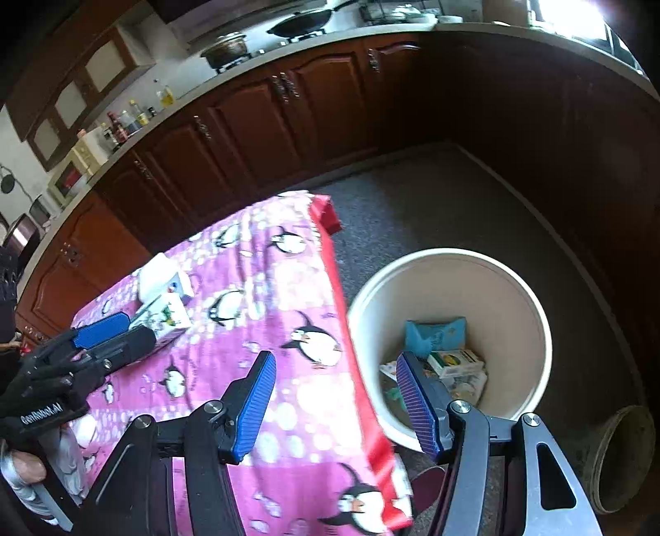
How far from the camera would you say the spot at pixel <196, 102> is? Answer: 783 mm
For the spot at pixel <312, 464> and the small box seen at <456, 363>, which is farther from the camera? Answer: The small box seen at <456, 363>
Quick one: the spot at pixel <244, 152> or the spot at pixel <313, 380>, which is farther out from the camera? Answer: The spot at pixel <244, 152>
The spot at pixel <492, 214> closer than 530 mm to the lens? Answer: No
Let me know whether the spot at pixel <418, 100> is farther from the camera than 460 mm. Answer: Yes
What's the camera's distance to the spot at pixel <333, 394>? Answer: 185 mm
